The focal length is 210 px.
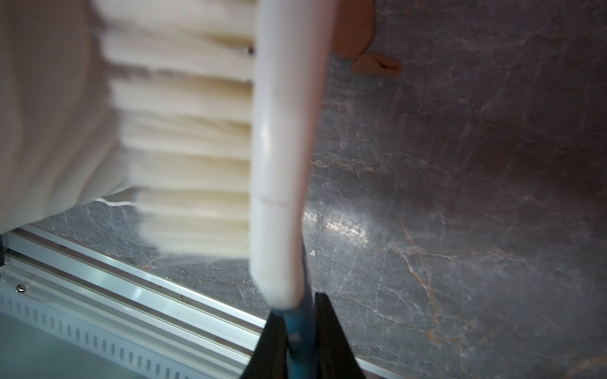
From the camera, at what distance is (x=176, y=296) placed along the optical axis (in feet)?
0.675

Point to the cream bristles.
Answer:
(187, 137)

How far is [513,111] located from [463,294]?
123 millimetres

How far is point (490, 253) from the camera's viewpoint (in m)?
0.151

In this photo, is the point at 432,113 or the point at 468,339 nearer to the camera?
the point at 432,113

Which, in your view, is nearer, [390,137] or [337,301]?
[390,137]

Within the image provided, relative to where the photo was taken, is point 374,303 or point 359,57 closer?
point 359,57

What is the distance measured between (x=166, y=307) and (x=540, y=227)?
313 millimetres

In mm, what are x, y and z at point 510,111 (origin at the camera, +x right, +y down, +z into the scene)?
(128, -43, 129)

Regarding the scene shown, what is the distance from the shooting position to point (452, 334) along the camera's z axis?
0.170 metres

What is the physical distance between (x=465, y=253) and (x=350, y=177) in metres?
0.098

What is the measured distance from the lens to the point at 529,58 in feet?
0.398

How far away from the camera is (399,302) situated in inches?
6.71

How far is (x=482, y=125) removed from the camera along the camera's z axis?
0.133m

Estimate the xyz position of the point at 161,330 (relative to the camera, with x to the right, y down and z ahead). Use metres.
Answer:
(-0.142, 0.138, 0.217)

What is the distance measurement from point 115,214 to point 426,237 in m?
0.262

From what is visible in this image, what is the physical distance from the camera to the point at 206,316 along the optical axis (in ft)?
0.674

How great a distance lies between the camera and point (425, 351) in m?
0.178

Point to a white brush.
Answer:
(285, 131)
